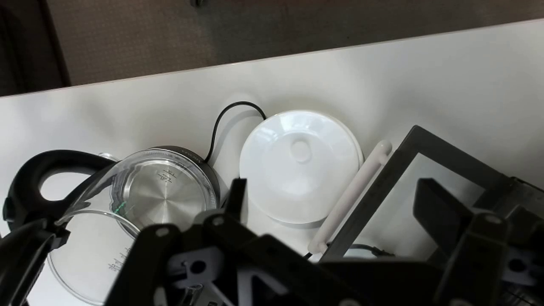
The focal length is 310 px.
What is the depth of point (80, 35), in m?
1.227
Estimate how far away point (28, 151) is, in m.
0.508
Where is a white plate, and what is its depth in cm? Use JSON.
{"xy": [299, 155], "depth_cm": 45.5}
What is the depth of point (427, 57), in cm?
41.0
